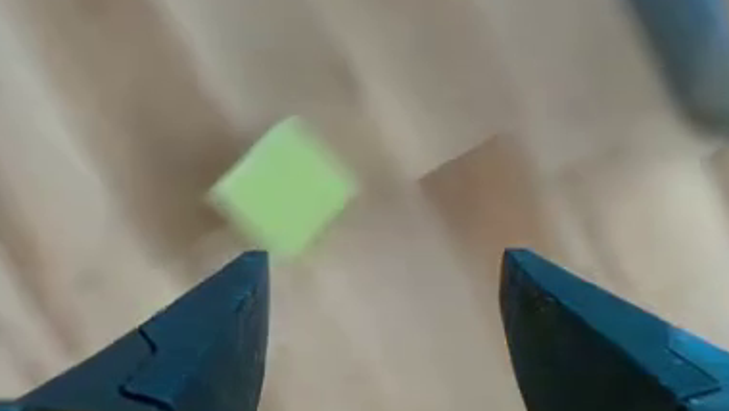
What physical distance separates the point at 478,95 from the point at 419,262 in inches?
2.38

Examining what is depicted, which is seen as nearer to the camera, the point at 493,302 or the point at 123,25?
the point at 123,25

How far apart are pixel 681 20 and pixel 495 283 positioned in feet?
0.335

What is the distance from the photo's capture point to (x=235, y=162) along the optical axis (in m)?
0.204

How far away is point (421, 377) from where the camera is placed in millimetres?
223

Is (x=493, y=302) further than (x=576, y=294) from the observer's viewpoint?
Yes

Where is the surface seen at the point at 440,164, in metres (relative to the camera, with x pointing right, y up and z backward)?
(0.025, 0.014, -0.213)

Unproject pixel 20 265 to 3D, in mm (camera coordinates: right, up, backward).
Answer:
(-114, -20, -200)

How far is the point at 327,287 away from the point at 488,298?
57 mm

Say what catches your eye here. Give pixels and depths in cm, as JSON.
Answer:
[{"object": "green cube", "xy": [284, 187], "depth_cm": 17.8}]

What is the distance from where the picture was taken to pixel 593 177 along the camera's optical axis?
0.220 metres

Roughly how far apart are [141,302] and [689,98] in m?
0.197

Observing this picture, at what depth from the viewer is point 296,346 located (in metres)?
0.216

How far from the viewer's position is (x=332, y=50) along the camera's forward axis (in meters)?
0.203

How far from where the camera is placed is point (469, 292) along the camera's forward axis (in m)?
0.221

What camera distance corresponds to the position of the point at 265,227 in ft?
0.586

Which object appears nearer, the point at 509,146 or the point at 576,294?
the point at 576,294

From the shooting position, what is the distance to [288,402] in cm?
21.8
